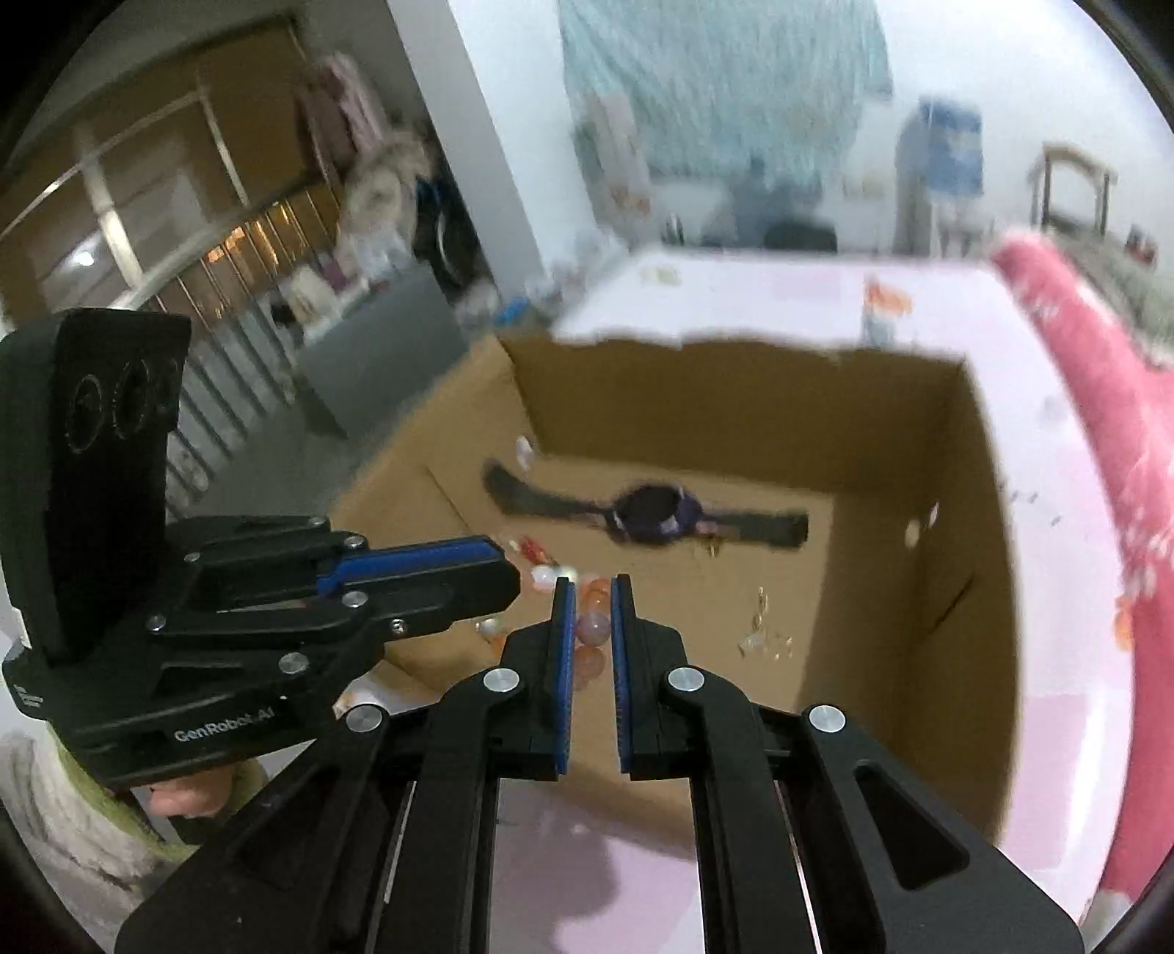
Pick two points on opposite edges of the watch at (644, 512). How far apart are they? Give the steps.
Physical size ≈ 3.7 cm
Endpoints: (640, 543), (648, 484)
Size in the image = √((648 - 640)² + (543 - 484)²) = 60 px
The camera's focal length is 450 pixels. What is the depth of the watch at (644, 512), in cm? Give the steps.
Distance = focal length × physical size / size in the image = 450 × 3.7 / 60 = 27.8 cm
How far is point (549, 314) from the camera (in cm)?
150.6
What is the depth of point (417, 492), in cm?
26.0
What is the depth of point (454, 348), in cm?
145.7
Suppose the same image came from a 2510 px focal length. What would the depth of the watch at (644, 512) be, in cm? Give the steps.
Distance = focal length × physical size / size in the image = 2510 × 3.7 / 60 = 154.8 cm
